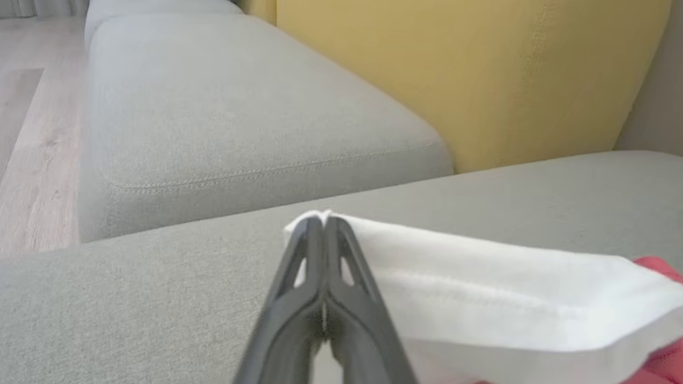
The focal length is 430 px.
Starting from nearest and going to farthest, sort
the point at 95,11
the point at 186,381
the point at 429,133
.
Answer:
the point at 186,381
the point at 429,133
the point at 95,11

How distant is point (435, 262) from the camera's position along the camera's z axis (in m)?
0.116

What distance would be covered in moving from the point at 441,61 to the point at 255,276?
59.0 cm

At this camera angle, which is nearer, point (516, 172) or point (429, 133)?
point (516, 172)

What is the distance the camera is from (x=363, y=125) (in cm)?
69.1

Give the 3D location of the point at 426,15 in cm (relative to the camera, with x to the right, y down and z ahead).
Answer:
(15.8, -32.7, 80.3)

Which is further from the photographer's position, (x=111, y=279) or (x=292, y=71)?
(x=292, y=71)

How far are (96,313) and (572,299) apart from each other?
11.73 inches

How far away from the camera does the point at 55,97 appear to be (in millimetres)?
1645

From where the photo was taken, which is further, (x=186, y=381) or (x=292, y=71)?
(x=292, y=71)

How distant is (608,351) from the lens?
0.377 ft

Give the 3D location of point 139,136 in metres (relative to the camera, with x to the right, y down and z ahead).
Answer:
(-0.284, -0.078, 0.592)

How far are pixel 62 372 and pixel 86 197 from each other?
0.361m

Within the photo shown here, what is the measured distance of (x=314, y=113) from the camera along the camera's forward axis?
695 mm

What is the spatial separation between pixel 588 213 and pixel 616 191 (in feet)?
0.286

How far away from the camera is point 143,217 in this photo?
52.1cm

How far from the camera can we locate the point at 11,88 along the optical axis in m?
1.691

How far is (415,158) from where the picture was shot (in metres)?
0.692

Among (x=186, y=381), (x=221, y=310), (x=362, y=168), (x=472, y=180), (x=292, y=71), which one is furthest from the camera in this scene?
(x=292, y=71)

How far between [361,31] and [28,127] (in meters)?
1.191

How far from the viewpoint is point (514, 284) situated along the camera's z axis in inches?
4.76

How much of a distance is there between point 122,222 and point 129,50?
1.998ft

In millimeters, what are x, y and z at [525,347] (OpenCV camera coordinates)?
(48, 41, 114)
